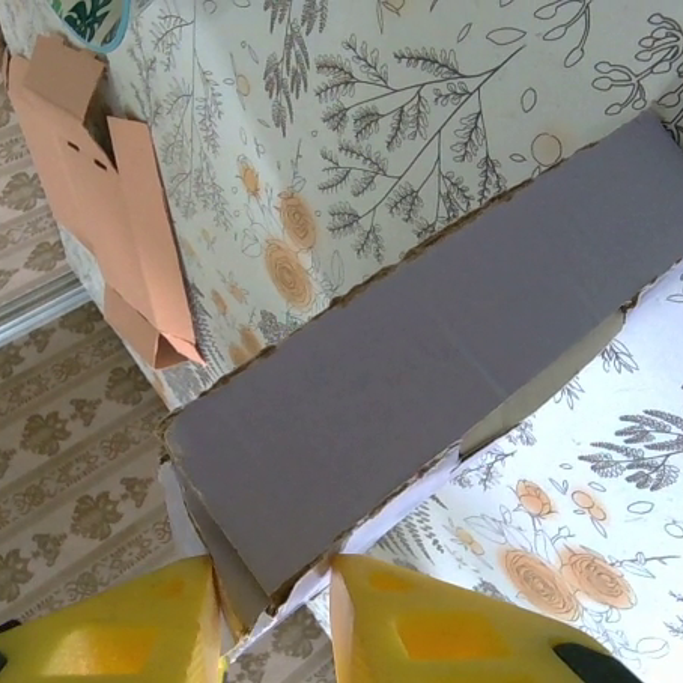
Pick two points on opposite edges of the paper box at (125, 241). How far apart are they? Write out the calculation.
Physical span ≈ 27.6 cm
Edge pixels: (51, 36), (171, 365)
Span in the image = √((171 − 51)² + (365 − 36)²) = 350 px
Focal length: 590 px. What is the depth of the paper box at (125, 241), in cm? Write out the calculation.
Distance from the camera = focal length × physical span ÷ span in the image = 590 × 27.6 ÷ 350 = 46.5 cm
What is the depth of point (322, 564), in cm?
9.0
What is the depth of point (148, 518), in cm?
81.7
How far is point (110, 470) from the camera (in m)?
0.836
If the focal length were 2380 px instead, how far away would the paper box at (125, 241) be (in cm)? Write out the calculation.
Distance from the camera = focal length × physical span ÷ span in the image = 2380 × 27.6 ÷ 350 = 187.7 cm
